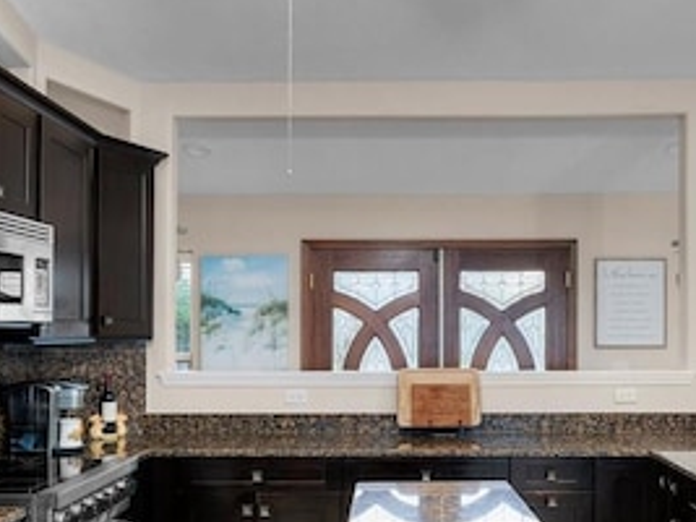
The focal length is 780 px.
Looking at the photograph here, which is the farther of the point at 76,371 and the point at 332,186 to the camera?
the point at 332,186

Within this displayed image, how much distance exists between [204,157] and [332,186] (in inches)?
36.9

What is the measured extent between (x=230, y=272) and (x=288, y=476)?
2.94 m

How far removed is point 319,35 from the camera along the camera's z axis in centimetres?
361

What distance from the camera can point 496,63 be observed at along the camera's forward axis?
3750 mm

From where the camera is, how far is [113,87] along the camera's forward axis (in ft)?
13.5

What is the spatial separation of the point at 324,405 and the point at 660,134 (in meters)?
2.64

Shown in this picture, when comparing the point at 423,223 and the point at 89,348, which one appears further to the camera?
the point at 423,223

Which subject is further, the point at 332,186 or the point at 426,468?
the point at 332,186

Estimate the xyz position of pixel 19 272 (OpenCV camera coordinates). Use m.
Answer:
(-1.10, 0.05, 2.93)

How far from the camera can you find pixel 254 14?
348 centimetres

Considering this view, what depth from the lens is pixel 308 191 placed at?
614 centimetres

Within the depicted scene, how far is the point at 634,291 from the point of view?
18.6 feet

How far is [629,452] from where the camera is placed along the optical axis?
334 cm

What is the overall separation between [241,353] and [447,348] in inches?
62.6

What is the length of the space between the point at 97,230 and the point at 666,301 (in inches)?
158

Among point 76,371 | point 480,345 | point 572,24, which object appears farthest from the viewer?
point 480,345

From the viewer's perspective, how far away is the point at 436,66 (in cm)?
384

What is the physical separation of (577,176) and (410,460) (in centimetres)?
291

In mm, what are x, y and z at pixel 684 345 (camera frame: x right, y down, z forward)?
(1719, 432, 3718)

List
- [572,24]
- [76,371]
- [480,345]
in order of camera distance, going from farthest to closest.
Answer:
1. [480,345]
2. [76,371]
3. [572,24]

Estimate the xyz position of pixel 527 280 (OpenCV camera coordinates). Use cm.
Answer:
(142, 16, 591)

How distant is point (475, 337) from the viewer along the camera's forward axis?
5960 mm
